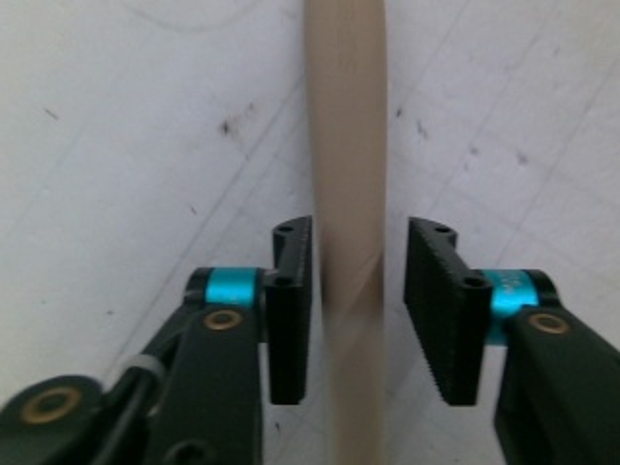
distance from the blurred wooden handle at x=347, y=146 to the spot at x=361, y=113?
roughly 0.8 centimetres

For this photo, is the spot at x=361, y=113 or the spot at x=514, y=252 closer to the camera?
The spot at x=361, y=113 is the nearer one.

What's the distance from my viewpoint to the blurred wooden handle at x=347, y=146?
I'd estimate 9.5 centimetres.

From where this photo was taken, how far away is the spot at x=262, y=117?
It's 12.8 centimetres away.

